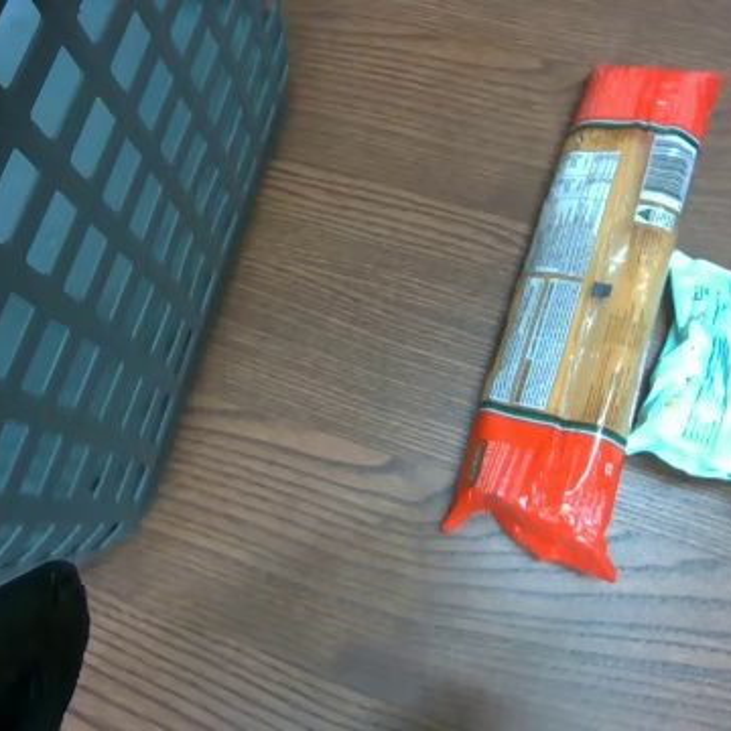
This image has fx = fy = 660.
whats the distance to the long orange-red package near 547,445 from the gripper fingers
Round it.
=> 24 cm
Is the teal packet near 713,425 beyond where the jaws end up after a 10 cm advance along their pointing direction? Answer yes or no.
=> yes
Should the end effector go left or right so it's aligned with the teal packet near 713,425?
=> right
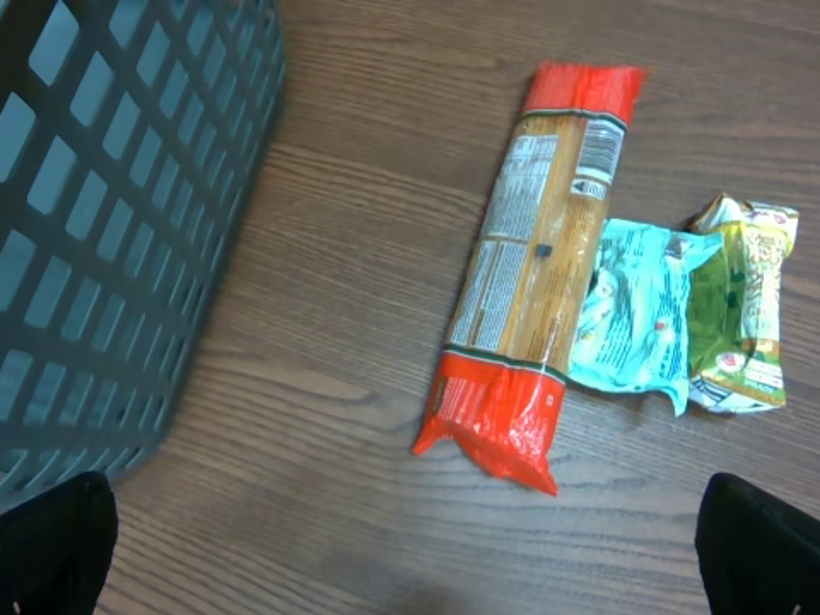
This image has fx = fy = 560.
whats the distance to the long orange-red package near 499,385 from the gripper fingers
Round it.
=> 24 cm
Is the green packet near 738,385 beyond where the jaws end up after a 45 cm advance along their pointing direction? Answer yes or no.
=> no
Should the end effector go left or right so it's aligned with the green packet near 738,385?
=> right
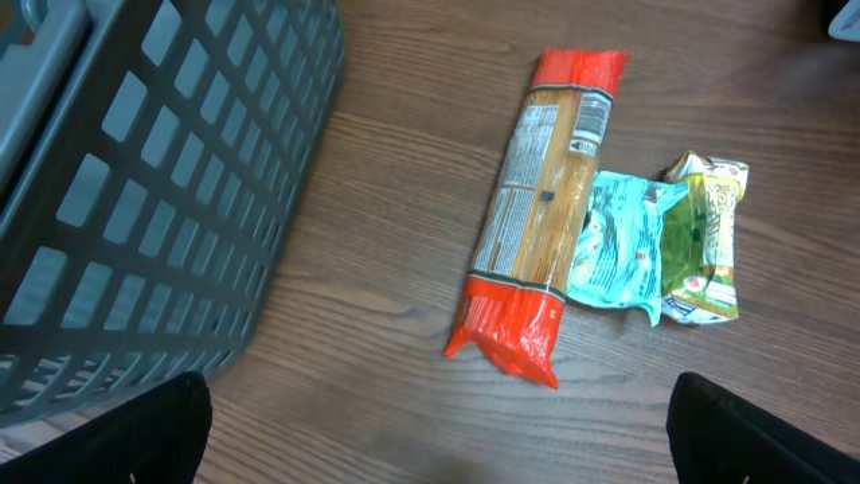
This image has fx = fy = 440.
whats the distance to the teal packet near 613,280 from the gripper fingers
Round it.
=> 28 cm
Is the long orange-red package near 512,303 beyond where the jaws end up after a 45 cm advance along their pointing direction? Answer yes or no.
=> no
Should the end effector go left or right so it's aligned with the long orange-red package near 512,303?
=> right
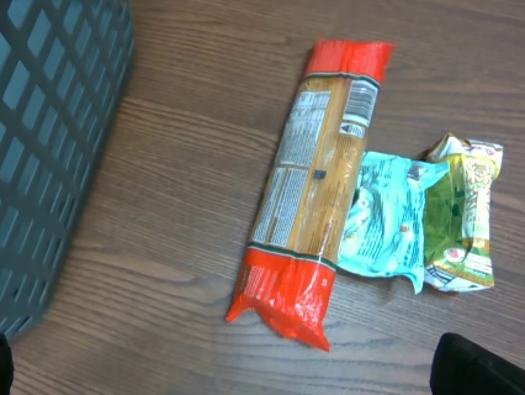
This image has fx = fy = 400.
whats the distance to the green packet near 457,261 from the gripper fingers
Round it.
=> 29 cm
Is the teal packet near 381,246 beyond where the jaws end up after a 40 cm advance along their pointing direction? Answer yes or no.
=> no
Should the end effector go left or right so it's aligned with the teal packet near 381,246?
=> right
